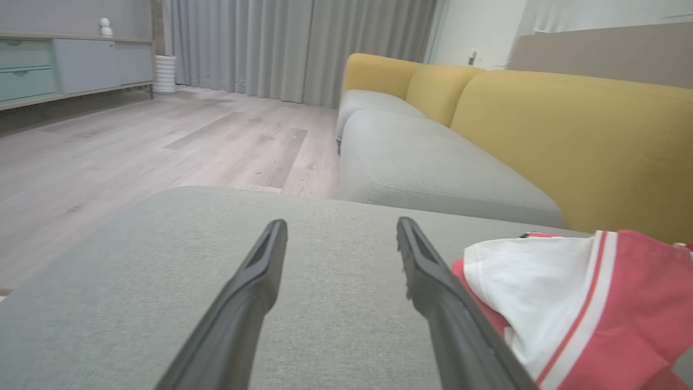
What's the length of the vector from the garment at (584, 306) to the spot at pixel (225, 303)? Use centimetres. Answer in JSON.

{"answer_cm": 26.1}

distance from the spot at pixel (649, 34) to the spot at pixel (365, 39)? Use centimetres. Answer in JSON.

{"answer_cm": 296.1}

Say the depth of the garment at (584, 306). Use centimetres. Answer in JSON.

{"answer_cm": 21.1}

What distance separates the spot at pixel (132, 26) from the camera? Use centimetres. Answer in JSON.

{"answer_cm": 259.9}

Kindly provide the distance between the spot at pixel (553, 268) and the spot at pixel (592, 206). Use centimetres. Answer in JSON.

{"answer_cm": 67.1}

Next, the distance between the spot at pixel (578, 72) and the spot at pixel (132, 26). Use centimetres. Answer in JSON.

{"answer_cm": 351.2}

